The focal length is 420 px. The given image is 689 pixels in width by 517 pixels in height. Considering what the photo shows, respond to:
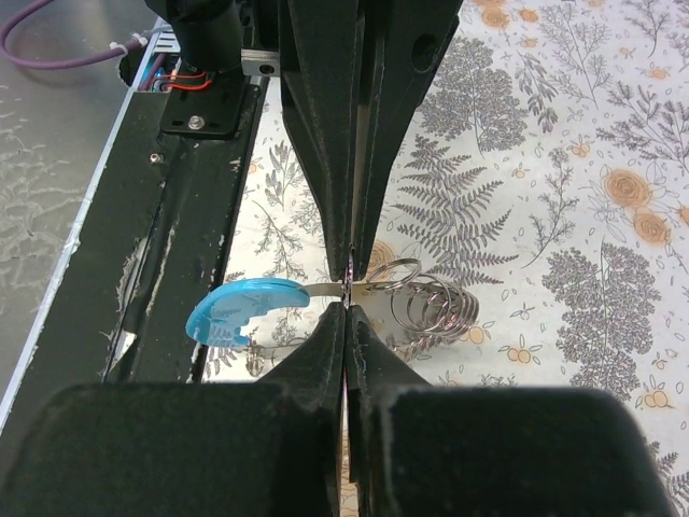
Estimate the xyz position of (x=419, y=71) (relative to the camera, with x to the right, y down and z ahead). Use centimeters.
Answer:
(2.1, -5.6, 12.3)

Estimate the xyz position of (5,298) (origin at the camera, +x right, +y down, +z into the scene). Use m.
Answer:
(-0.262, 0.027, 0.319)

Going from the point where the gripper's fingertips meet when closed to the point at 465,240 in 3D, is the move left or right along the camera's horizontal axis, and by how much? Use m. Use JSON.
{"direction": "right", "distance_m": 0.096}

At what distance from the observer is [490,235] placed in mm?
344

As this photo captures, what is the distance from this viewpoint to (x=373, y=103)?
0.420 ft

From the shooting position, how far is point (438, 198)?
14.14 inches

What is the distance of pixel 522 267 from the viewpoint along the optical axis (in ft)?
1.089

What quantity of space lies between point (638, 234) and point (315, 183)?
307mm

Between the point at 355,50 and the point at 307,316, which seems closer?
the point at 355,50

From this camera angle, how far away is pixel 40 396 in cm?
28.8

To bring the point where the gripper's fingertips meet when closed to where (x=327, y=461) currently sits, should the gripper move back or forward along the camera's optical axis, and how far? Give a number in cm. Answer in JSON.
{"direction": "back", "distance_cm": 9.3}

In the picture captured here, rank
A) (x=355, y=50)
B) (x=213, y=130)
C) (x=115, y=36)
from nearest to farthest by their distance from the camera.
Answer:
(x=355, y=50)
(x=213, y=130)
(x=115, y=36)

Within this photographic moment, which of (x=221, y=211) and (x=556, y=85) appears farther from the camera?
(x=556, y=85)

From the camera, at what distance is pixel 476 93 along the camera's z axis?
410 mm

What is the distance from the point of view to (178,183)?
364mm

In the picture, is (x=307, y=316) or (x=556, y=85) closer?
(x=307, y=316)

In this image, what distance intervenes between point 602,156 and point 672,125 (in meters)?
0.084

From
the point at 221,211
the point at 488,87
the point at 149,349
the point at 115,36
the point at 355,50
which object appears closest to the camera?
the point at 355,50

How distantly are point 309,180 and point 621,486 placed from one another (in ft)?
0.513

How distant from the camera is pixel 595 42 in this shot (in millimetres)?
440

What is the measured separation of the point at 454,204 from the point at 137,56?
359 mm

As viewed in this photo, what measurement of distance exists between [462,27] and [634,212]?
262 millimetres

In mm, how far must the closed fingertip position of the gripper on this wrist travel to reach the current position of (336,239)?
27

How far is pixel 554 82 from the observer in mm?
416

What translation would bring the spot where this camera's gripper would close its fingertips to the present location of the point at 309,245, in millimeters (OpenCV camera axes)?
(-31, -33, 191)

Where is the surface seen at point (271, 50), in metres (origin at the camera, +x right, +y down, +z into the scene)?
(-0.031, -0.086, 0.168)

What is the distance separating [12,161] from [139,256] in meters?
0.164
